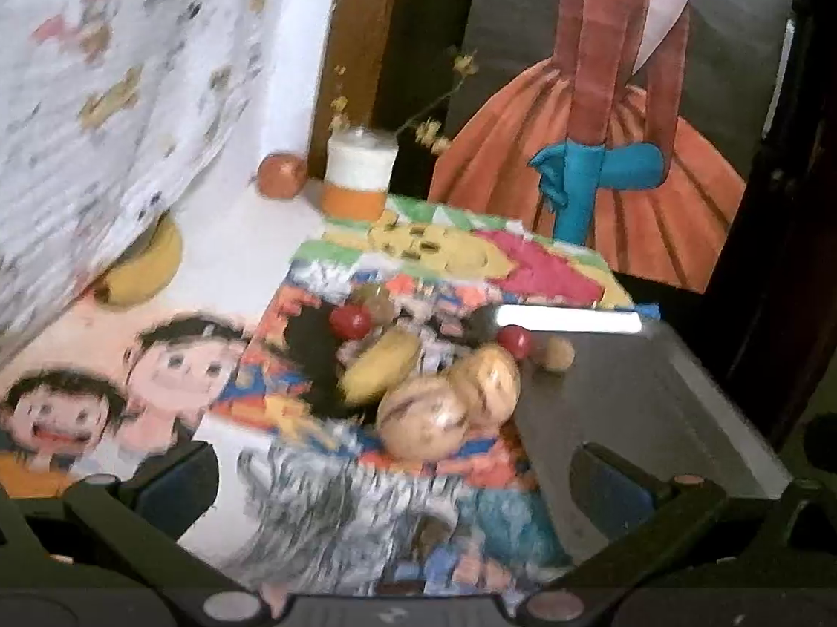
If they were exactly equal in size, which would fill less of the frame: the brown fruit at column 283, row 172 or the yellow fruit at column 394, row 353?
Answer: the brown fruit
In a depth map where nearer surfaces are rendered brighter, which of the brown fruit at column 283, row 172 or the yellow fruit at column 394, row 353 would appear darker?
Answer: the brown fruit
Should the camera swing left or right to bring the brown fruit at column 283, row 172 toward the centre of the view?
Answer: left
